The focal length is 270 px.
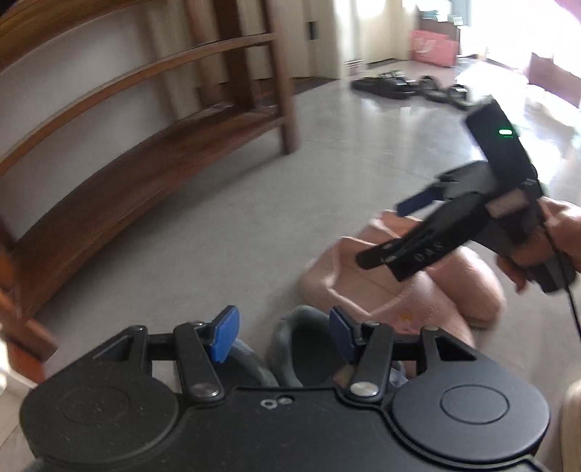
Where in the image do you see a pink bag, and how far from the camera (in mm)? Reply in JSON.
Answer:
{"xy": [432, 51], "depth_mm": 1516}

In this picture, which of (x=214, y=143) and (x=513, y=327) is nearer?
(x=513, y=327)

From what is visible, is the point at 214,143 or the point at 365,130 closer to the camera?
the point at 214,143

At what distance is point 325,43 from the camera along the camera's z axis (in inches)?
39.89

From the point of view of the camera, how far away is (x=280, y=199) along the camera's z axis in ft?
1.627

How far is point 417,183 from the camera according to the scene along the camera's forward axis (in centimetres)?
48.8

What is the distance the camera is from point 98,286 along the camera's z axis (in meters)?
0.401

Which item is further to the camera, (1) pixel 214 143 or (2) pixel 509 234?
(1) pixel 214 143

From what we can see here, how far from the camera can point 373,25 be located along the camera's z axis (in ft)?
4.177

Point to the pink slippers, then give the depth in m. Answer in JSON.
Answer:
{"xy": [327, 280], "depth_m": 0.309}

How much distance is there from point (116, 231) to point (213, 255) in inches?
6.46

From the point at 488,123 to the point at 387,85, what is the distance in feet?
3.112

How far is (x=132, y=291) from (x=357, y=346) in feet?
1.341

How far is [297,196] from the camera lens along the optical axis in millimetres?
494

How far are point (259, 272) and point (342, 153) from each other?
357 mm

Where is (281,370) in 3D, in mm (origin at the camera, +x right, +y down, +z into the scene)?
(-6, 104, 216)

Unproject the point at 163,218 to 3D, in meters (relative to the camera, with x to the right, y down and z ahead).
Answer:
(-0.251, -0.062, 0.502)

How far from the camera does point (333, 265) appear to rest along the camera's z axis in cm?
31.5

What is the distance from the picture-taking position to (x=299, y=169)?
0.557 meters
